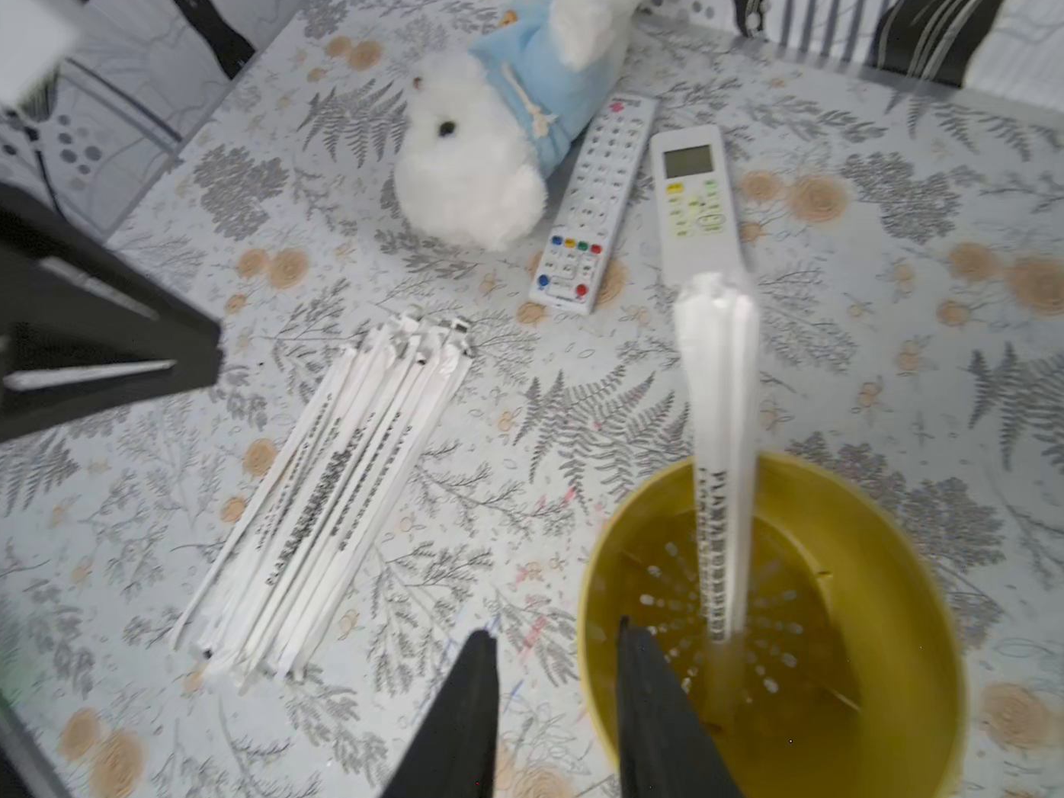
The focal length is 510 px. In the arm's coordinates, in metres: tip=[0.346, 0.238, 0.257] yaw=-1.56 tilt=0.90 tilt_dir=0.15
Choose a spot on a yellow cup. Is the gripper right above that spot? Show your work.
Yellow cup: at (897, 778)
Where the gripper would land: (610, 637)
Gap right in the image ≈ 0.088 m
Gap up in the image ≈ -0.036 m
Image right, in the arm's axes = (cos(yaw), sin(yaw)) = (cos(-1.56), sin(-1.56)) = (0.011, -1.000)
Image up, in the arm's axes = (-sin(yaw), cos(yaw)) = (1.000, 0.011)
Move = gap right × image right + gap up × image up = 0.088 × (0.011, -1.000) + (-0.036) × (1.000, 0.011) = (-0.035, -0.088) m
New position = tip + move = (0.346, 0.238) + (-0.035, -0.088) = (0.311, 0.150) m
Distance to move = √((-0.035)² + (-0.088)²) = 0.095 m
Lined up (within 0.02 m)? 0.095 ≥ 0.02, so no
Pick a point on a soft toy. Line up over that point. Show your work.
Soft toy: at (501, 105)
Where the gripper would land: (610, 637)
Gap right in the image ≈ -0.066 m
Gap up in the image ≈ 0.300 m
Image right, in the arm's axes = (cos(yaw), sin(yaw)) = (cos(-1.56), sin(-1.56)) = (0.011, -1.000)
Image up, in the arm's axes = (-sin(yaw), cos(yaw)) = (1.000, 0.011)
Move = gap right × image right + gap up × image up = -0.066 × (0.011, -1.000) + 0.300 × (1.000, 0.011) = (0.299, 0.069) m
New position = tip + move = (0.346, 0.238) + (0.299, 0.069) = (0.645, 0.307) m
Distance to move = √(0.299² + 0.069²) = 0.307 m
Lined up already (within 0.02 m)? 0.307 ≥ 0.02, so no
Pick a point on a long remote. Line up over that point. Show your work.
Long remote: at (592, 206)
Where the gripper would land: (610, 637)
Gap right in the image ≈ -0.012 m
Gap up in the image ≈ 0.271 m
Image right, in the arm's axes = (cos(yaw), sin(yaw)) = (cos(-1.56), sin(-1.56)) = (0.011, -1.000)
Image up, in the arm's axes = (-sin(yaw), cos(yaw)) = (1.000, 0.011)
Move = gap right × image right + gap up × image up = -0.012 × (0.011, -1.000) + 0.271 × (1.000, 0.011) = (0.271, 0.015) m
New position = tip + move = (0.346, 0.238) + (0.271, 0.015) = (0.617, 0.253) m
Distance to move = √(0.271² + 0.015²) = 0.271 m
Lined up already (within 0.02 m)? 0.271 ≥ 0.02, so no
